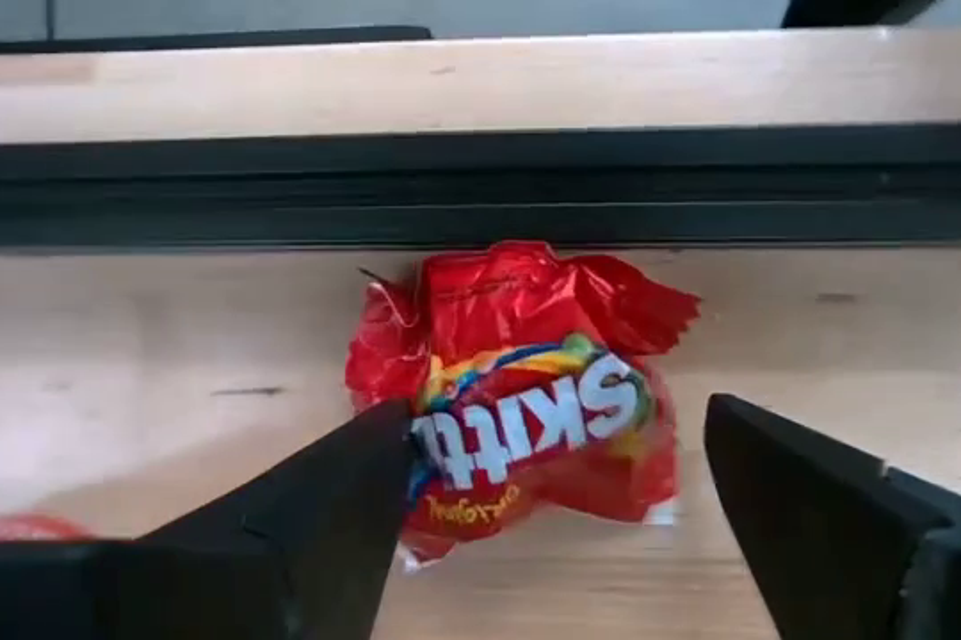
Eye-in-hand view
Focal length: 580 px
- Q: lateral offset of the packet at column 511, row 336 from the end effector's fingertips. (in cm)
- Maybe 1.1cm to the left.
